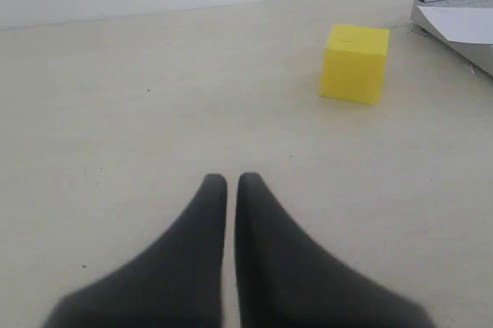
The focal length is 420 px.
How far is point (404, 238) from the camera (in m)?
0.29
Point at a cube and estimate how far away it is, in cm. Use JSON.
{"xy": [355, 63], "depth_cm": 41.2}
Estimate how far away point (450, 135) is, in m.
0.38
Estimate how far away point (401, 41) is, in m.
0.54
